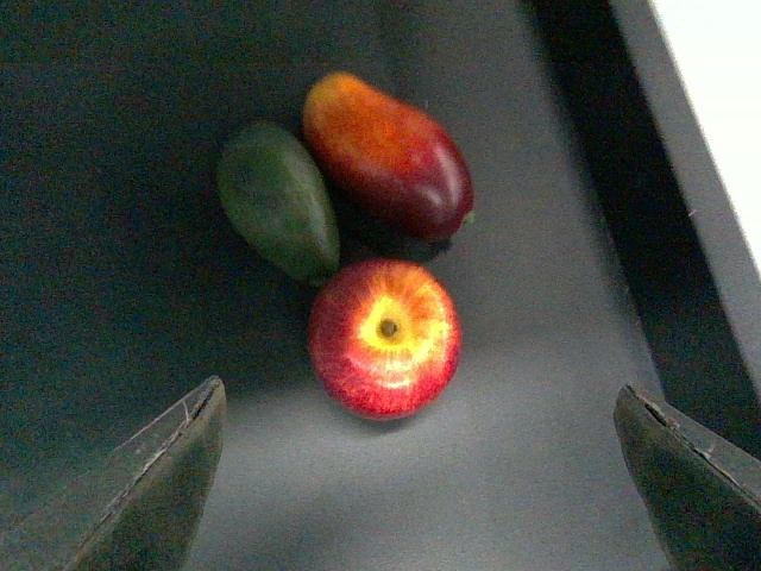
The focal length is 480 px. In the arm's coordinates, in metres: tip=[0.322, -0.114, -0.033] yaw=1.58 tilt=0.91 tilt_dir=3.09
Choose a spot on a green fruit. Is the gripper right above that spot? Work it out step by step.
Green fruit: at (274, 195)
Where the gripper would land: (365, 450)
Gap right in the image: about -0.056 m
Gap up in the image: about 0.124 m
Image right, in the arm's axes = (cos(yaw), sin(yaw)) = (cos(1.58), sin(1.58)) = (-0.009, 1.000)
Image up, in the arm's axes = (-sin(yaw), cos(yaw)) = (-1.000, -0.009)
Move = gap right * image right + gap up * image up = -0.056 * (-0.009, 1.000) + 0.124 * (-1.000, -0.009) = (-0.123, -0.057) m
Target = tip + move = (0.322, -0.114) + (-0.123, -0.057) = (0.199, -0.171) m
Distance to move = sqrt((-0.123)^2 + (-0.057)^2) = 0.136 m
Lined up (within 0.02 m)? 0.136 >= 0.02, so no
